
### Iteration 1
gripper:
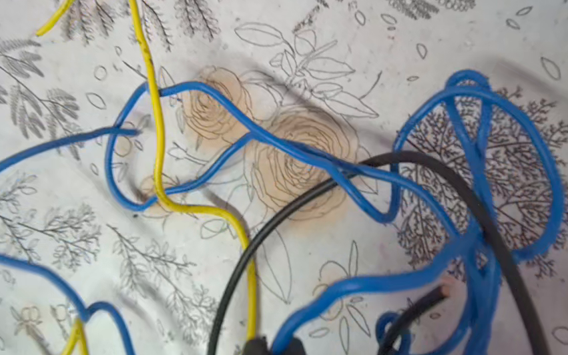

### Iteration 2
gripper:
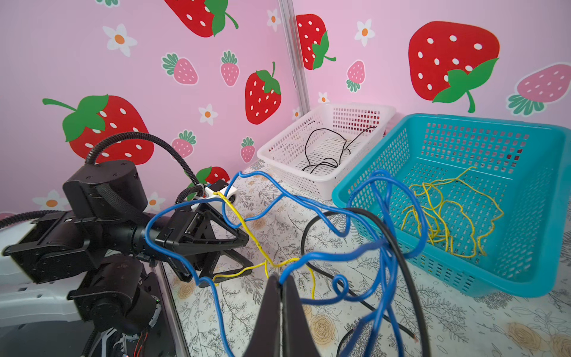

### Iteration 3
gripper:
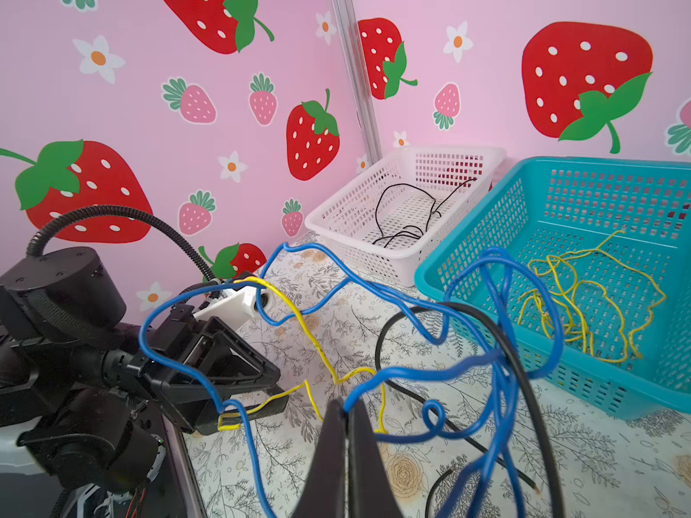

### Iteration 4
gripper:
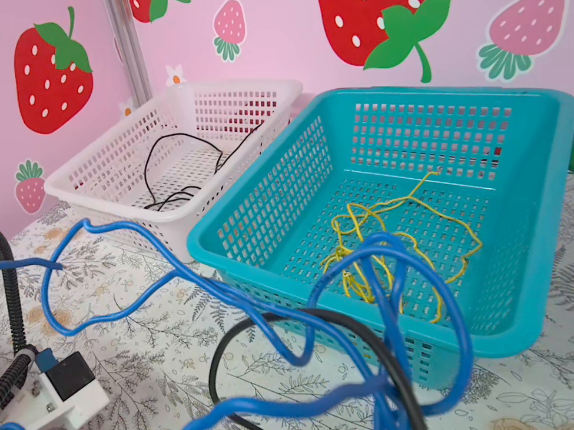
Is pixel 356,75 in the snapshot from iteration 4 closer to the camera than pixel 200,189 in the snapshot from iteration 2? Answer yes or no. no
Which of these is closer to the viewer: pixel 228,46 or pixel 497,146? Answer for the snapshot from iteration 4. pixel 497,146
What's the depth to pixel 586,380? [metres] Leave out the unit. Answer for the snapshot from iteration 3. 0.268
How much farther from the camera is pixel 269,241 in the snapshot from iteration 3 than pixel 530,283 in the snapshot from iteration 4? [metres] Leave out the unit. 0.460
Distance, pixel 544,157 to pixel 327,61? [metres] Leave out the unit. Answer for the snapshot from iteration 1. 0.076
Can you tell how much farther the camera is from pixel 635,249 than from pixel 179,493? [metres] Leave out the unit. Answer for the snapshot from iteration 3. 0.065
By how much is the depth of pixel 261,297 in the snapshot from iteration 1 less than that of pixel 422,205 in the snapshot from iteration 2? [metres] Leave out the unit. 0.257
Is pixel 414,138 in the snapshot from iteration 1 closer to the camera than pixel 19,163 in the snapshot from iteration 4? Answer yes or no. yes
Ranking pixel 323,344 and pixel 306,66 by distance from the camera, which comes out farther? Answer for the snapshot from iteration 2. pixel 306,66
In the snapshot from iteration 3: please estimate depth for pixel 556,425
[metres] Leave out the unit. 0.301
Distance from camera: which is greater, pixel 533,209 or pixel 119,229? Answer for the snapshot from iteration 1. pixel 119,229
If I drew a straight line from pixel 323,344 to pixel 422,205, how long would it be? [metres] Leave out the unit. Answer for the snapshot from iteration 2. 0.316
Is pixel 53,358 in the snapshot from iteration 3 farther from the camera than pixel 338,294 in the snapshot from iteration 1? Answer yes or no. yes
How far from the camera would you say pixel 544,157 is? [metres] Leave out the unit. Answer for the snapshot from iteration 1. 0.141
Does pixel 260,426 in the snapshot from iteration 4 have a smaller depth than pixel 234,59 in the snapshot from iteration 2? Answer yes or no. yes
